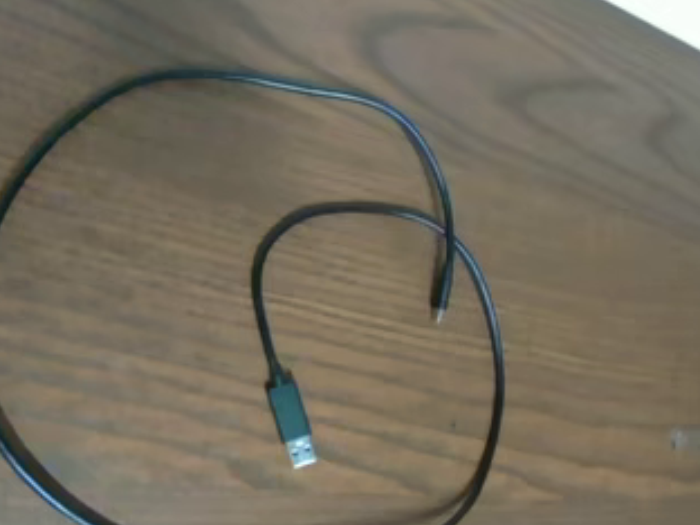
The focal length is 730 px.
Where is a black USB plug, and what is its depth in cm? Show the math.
Location: (286, 402)
Opposite edges: (278, 377), (305, 465)
Size in pixels = sqrt((305 - 278)**2 + (465 - 377)**2) = 92 px
Actual size ~ 4.5 cm
Distance from the camera = focal length * actual size / size in pixels = 730 * 4.5 / 92 = 35.7 cm
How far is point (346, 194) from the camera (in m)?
0.389
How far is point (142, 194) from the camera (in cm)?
33.3
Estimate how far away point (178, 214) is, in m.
0.341
